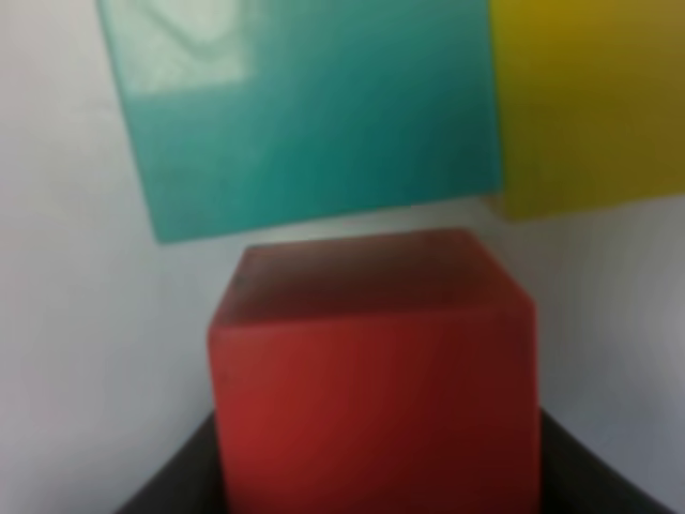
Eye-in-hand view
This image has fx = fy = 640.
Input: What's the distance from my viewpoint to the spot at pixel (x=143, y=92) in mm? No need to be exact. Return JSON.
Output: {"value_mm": 86}
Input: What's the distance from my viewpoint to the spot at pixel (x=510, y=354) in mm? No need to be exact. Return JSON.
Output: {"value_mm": 81}
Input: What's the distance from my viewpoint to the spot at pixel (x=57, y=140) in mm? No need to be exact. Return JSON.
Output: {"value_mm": 93}
